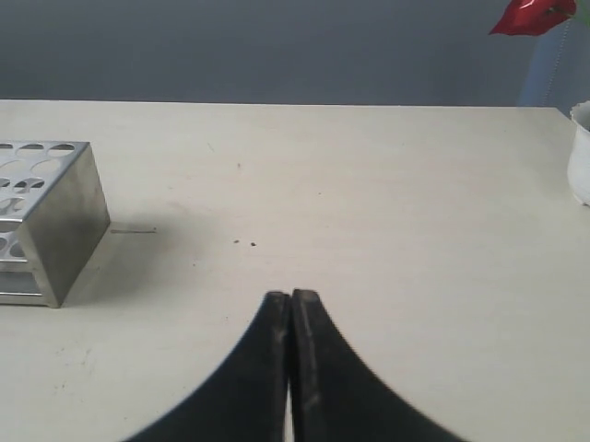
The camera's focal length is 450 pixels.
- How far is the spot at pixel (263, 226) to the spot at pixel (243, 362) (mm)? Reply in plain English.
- The spot at pixel (263, 226) and the spot at pixel (243, 362) sit about 350 mm from each other.
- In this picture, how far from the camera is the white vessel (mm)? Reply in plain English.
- The white vessel appears at a camera distance of 443 mm.
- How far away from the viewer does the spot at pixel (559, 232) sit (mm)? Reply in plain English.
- Relative to the camera, the spot at pixel (559, 232) sits at a depth of 427 mm.
